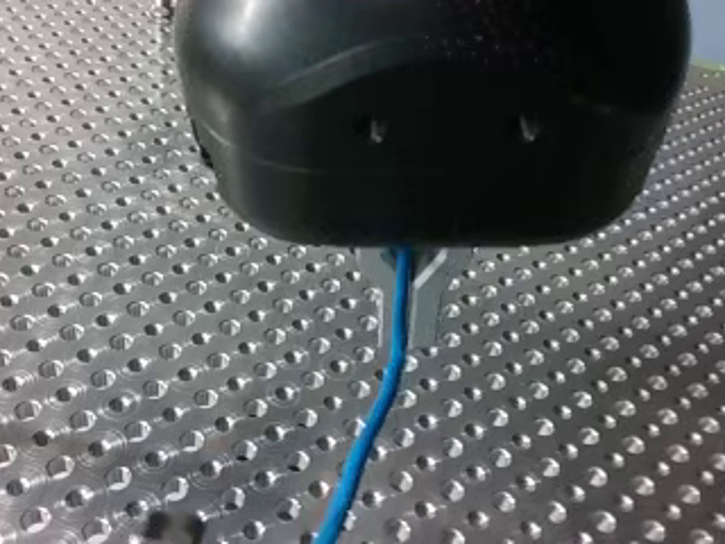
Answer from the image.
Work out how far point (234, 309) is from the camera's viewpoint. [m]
Roughly 0.310 m.
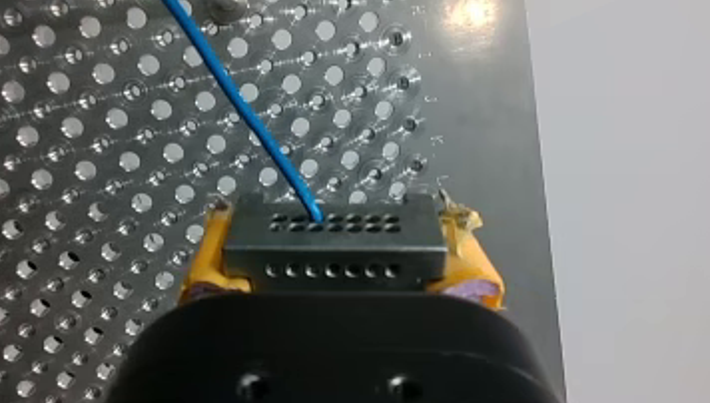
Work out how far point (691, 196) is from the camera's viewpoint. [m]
Roughly 0.364 m.
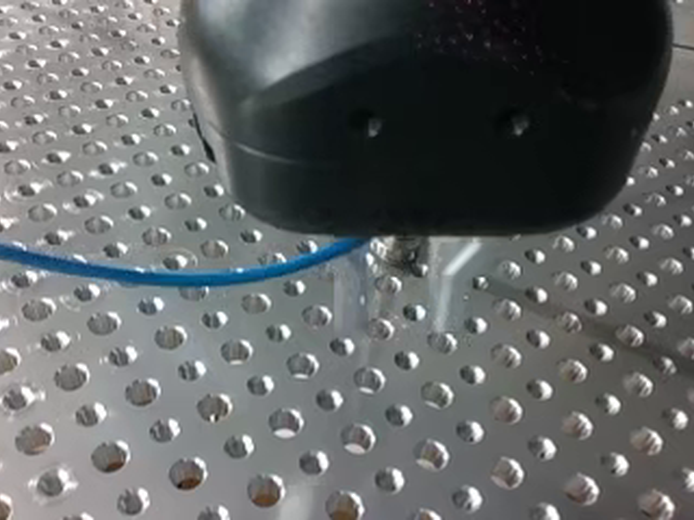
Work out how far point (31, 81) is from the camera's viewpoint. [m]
Roughly 0.285 m.
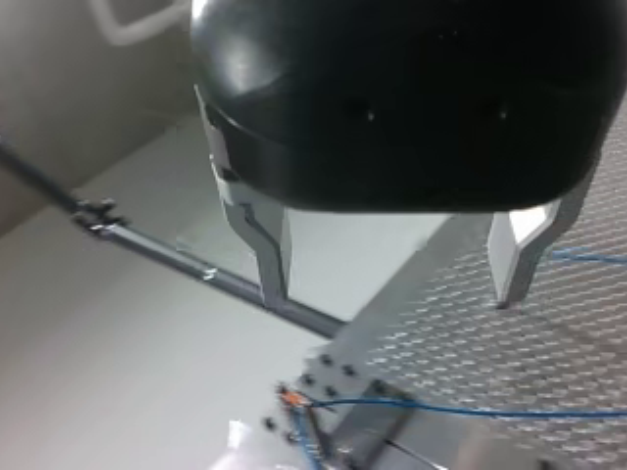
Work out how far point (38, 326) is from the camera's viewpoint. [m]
Roughly 1.942 m.
